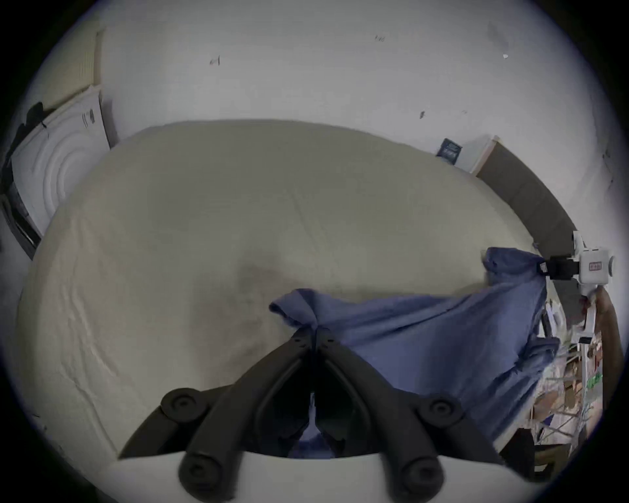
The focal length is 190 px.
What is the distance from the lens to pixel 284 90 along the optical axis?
0.575 metres

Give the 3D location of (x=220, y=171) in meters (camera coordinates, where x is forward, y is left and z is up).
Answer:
(0.344, 0.203, 0.175)

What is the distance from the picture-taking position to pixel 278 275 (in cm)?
22.8

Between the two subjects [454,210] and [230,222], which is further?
[454,210]

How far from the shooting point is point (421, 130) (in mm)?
742

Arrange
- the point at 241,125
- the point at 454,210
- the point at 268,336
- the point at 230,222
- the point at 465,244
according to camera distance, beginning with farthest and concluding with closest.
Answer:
the point at 241,125 → the point at 454,210 → the point at 465,244 → the point at 230,222 → the point at 268,336

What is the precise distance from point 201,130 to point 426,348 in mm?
873

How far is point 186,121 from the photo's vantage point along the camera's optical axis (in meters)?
0.585

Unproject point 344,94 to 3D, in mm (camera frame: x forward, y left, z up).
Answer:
(608, -128, 687)

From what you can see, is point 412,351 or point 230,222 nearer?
point 412,351

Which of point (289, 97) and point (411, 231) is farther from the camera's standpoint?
point (289, 97)

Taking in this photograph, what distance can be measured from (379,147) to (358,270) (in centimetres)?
59.9

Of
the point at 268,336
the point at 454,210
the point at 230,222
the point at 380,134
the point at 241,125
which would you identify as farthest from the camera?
the point at 380,134

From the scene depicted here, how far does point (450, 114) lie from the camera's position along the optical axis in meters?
0.636

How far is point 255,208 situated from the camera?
290 mm

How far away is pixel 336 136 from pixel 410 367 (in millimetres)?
721

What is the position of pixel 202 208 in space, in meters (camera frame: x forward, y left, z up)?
(0.271, 0.190, 0.075)

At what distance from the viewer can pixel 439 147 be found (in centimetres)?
81.5

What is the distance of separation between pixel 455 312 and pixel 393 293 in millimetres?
114

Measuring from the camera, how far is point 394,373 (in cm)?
17.5

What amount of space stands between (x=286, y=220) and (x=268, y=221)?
0.027 meters

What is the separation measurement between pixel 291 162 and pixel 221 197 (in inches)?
7.52

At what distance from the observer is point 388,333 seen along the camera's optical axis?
0.199m
